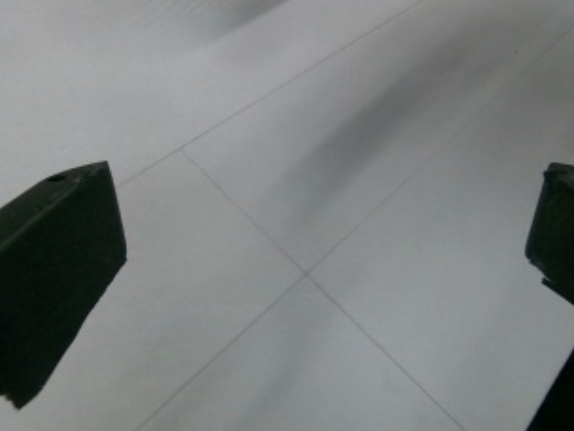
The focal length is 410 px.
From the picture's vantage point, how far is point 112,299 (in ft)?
0.57

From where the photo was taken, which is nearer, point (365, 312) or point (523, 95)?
point (365, 312)

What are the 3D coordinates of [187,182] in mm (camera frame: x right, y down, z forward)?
(-49, -16, 205)

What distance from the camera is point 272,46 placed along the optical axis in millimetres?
260

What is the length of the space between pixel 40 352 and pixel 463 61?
0.29 m

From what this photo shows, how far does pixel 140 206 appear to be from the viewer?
0.20m

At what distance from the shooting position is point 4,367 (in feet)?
0.20

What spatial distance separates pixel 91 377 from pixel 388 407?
117 millimetres

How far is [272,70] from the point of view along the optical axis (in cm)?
24.9

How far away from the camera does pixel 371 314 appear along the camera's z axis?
18.1 centimetres

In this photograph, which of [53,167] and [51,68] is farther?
[51,68]

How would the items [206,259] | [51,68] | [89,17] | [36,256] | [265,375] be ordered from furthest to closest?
[89,17] > [51,68] > [206,259] > [265,375] > [36,256]

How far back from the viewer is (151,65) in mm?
241

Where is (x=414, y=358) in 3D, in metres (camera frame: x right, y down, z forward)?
(0.055, 0.061, 0.174)

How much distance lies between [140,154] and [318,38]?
0.14m

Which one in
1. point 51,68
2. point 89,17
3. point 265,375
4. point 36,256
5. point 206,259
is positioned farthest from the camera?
point 89,17

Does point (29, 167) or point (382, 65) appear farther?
point (382, 65)

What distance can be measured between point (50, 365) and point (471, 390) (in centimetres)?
16.2

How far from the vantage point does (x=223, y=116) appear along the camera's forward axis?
8.97 inches

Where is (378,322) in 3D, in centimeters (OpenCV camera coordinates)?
(4.1, 4.7, 18.0)

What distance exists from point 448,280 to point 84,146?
19.2 cm

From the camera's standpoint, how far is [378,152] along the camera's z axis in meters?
0.23

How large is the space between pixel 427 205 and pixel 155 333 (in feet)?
0.48
